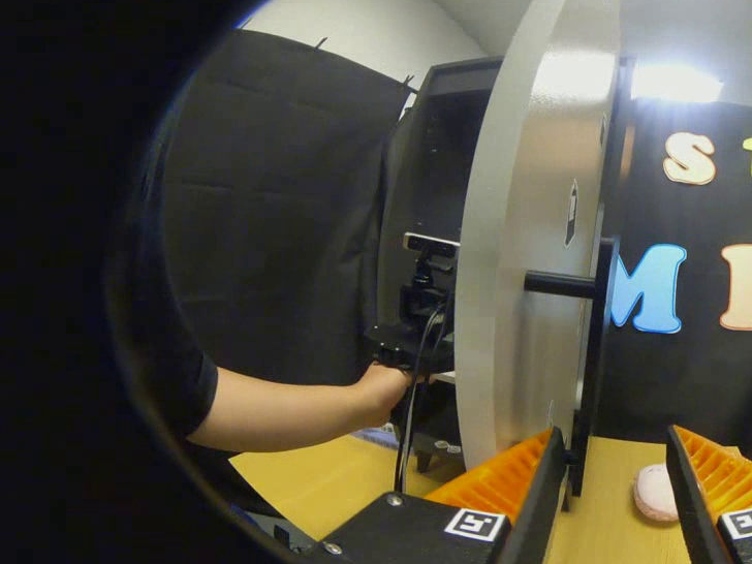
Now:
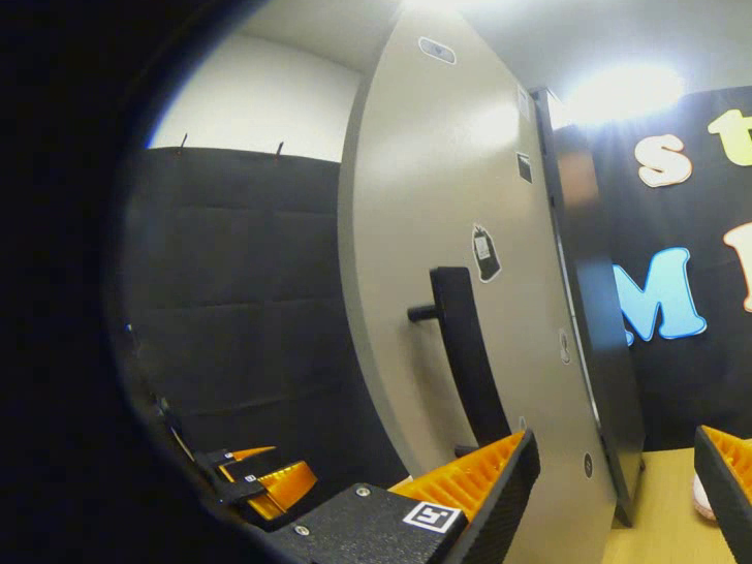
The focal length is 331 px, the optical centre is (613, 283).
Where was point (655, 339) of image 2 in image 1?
[626, 327]
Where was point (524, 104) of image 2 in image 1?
[614, 68]
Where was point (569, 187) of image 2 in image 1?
[623, 161]
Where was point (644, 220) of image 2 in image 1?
[653, 209]
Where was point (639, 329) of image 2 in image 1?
[615, 313]
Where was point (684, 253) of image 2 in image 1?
[681, 253]
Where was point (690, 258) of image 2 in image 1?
[685, 260]
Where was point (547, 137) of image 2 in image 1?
[621, 106]
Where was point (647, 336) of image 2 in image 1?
[620, 321]
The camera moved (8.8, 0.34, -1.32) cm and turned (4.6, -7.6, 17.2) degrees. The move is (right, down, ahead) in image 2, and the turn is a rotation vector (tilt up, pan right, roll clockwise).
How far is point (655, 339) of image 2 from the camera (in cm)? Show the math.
In image 1: (626, 327)
Lens distortion: too large to triangulate
Depth ≈ 89.6 cm
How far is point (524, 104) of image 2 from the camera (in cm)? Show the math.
In image 1: (614, 68)
Lens distortion: too large to triangulate
Depth ≈ 40.6 cm
